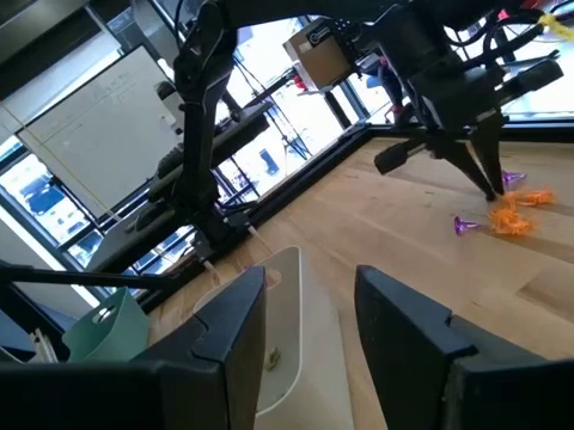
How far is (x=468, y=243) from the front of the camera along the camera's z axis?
0.369 m

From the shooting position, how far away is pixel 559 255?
0.979 feet

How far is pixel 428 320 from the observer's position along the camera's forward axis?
0.072 metres

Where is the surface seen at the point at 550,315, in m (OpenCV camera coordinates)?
(0.177, 0.068, 0.263)

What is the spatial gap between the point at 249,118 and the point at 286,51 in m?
1.493

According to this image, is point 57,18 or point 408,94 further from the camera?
point 57,18

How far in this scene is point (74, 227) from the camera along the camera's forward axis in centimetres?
351.3

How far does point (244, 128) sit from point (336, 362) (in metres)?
0.954

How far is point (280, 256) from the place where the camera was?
400mm

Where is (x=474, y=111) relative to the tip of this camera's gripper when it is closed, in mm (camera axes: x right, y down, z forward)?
(150, -106, 220)

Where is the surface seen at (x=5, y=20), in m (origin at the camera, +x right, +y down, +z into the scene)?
(-2.358, -1.626, 3.159)

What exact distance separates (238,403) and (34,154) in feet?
12.610

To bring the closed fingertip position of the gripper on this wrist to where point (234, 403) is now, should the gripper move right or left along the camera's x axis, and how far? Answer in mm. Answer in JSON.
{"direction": "left", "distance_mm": 17}

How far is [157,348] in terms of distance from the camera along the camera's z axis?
0.062 metres

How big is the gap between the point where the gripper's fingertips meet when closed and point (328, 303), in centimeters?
27.5

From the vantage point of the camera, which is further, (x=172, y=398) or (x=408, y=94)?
(x=408, y=94)

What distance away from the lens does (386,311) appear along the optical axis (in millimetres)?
82

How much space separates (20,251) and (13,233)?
165mm

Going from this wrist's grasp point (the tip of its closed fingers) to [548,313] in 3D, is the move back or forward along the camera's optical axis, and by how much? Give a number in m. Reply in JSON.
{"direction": "forward", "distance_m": 0.155}

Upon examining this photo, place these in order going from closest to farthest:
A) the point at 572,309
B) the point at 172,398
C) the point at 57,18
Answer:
the point at 172,398
the point at 572,309
the point at 57,18

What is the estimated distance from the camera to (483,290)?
31.3 centimetres

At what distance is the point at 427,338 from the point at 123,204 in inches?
145.46

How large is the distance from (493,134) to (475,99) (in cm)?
6.5

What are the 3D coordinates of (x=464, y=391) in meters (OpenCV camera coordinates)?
(0.025, 0.025, 0.055)

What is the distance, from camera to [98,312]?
27.26 inches

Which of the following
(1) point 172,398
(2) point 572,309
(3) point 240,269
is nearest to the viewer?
(1) point 172,398

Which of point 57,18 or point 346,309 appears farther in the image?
point 57,18
